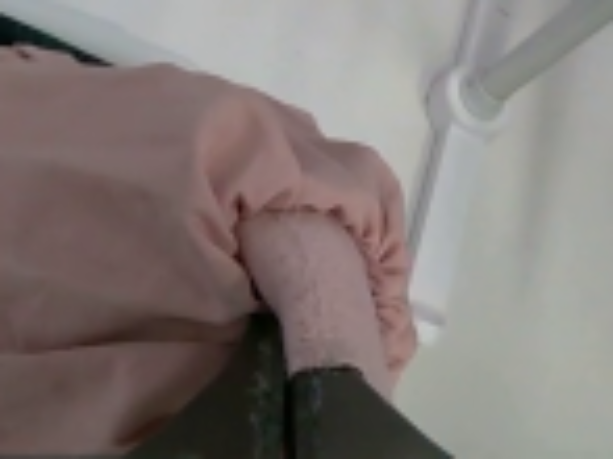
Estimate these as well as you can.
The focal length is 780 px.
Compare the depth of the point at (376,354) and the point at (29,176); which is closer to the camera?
The point at (376,354)

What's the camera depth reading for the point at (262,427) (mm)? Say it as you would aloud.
Eighty-seven millimetres

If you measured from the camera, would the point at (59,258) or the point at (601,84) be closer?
The point at (59,258)

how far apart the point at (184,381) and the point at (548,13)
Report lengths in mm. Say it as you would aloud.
Five hundred eighty-three millimetres

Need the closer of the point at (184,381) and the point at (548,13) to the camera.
The point at (184,381)

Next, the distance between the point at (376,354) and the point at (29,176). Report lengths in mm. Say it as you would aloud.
Eighty-four millimetres

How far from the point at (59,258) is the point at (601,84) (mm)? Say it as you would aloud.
Five hundred seventy-one millimetres

